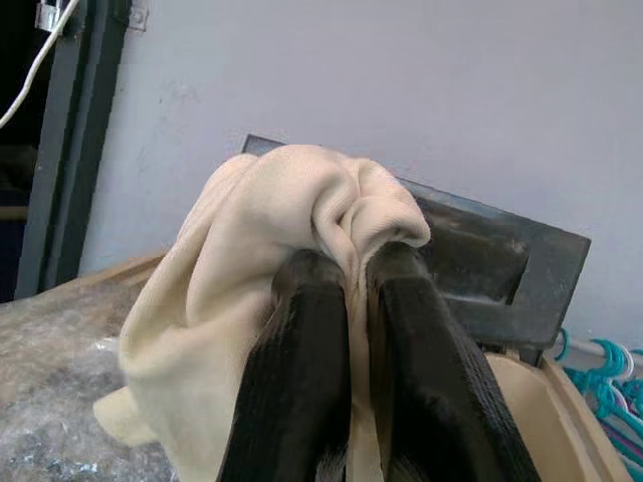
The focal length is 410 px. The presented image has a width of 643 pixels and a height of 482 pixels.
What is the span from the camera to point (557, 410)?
16.56 inches

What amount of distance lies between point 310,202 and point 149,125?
76.8cm

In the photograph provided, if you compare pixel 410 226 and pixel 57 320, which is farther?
pixel 57 320

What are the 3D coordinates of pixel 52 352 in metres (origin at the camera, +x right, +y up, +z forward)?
(-0.165, -0.071, 0.245)

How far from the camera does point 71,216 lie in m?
0.76

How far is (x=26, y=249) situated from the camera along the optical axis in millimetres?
756

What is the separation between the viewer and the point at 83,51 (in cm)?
68.8

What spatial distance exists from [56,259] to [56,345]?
0.61 metres

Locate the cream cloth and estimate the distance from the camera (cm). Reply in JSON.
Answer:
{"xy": [262, 272], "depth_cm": 9.0}

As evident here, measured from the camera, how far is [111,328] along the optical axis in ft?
0.89

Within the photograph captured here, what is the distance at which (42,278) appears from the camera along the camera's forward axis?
76.7cm

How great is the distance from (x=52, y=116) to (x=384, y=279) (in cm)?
82.3

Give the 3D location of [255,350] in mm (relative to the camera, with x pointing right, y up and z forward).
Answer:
(-11, -19, 65)

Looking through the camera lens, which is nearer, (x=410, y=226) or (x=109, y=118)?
(x=410, y=226)

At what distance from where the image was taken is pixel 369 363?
0.08 m

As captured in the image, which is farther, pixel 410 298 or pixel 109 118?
pixel 109 118

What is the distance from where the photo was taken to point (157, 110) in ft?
2.46

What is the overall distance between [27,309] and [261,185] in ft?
0.91
